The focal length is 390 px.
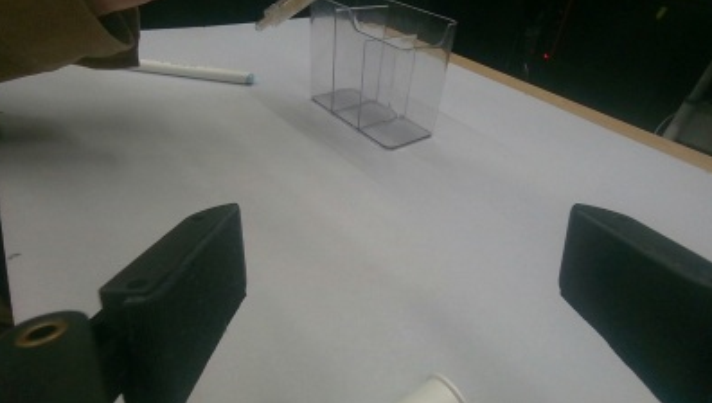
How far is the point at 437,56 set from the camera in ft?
1.02

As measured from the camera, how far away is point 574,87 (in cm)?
177.8

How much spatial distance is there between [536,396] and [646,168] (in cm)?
28.8

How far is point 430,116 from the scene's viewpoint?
35.0 cm

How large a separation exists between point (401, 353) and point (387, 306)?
0.090 feet

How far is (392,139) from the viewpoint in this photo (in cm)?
34.2

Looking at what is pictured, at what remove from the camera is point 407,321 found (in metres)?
0.20

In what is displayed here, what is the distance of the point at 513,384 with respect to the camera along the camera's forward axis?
0.18 metres

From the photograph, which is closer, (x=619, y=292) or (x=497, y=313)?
(x=619, y=292)

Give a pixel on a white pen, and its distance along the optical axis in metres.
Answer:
[196, 74], 0.417 metres

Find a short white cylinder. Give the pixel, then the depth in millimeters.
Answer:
(430, 396), 145 millimeters

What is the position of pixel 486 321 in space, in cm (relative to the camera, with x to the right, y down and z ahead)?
(6.8, 6.2, 20.4)

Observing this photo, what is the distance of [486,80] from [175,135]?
1.275 ft

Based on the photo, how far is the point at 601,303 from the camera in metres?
0.08

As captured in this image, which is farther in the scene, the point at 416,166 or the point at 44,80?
the point at 44,80

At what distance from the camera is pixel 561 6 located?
5.815 ft

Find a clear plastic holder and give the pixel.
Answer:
[382, 67]

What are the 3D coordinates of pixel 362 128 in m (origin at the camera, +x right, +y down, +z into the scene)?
(0.006, -0.065, 0.348)

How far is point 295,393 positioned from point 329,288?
0.06 m

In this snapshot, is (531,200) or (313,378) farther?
(531,200)
